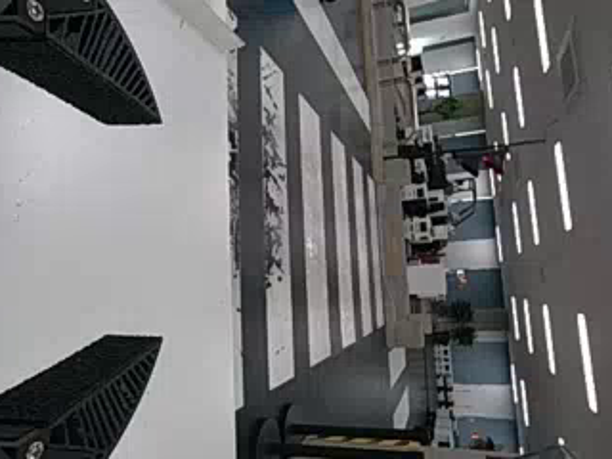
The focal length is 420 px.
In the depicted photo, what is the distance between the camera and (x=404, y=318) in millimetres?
7166

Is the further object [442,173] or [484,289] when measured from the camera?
[484,289]

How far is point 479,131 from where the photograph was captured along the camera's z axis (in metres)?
13.072

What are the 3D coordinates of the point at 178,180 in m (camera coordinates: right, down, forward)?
(-0.189, -0.073, 0.619)

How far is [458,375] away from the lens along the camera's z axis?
13575mm

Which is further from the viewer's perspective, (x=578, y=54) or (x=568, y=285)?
(x=568, y=285)

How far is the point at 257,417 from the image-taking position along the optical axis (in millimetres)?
2352

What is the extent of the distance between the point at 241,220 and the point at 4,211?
2.000 m

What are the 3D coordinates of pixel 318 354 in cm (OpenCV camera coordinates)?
(10.3, 102.6, 340.4)

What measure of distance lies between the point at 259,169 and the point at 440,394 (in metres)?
13.280

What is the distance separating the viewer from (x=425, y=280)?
8704 mm

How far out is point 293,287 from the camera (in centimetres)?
301.7

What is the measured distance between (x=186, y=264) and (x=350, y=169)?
4.628 meters

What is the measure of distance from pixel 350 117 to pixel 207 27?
4862 millimetres

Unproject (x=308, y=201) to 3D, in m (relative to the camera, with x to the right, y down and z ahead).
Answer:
(0.026, -0.235, 3.525)

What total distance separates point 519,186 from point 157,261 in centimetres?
989.2

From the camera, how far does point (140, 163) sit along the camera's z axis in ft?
1.782

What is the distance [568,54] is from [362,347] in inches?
172.76

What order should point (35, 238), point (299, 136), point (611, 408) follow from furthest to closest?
point (611, 408) → point (299, 136) → point (35, 238)

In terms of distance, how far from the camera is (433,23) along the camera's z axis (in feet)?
42.166

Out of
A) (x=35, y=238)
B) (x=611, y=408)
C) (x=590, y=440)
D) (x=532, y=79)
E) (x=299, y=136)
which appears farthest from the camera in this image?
(x=532, y=79)

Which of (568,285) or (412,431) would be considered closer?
(412,431)

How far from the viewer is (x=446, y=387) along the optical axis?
44.596 ft
